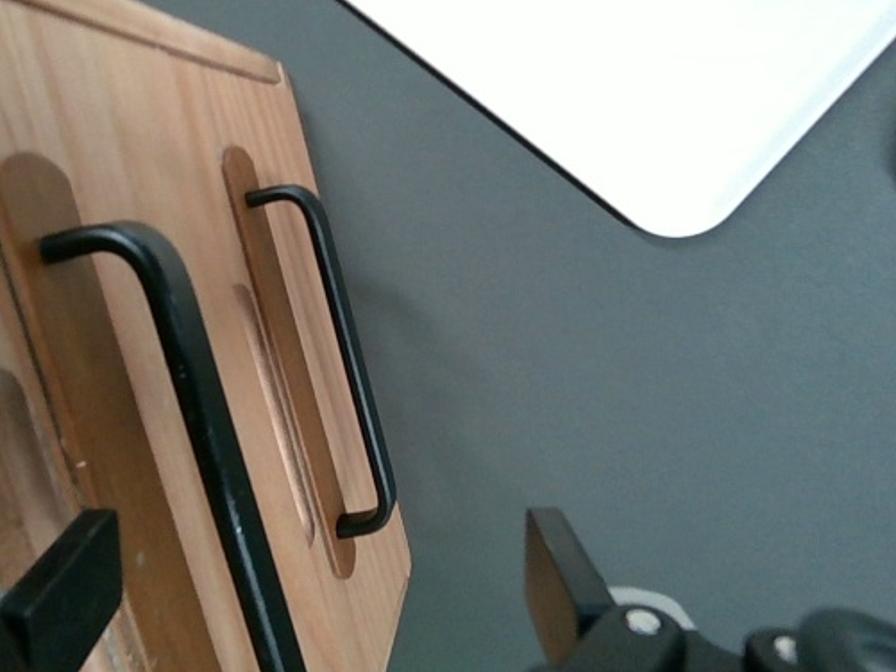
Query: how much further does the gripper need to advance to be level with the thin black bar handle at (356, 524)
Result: 0.161 m
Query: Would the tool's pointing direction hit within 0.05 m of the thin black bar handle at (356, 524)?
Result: no
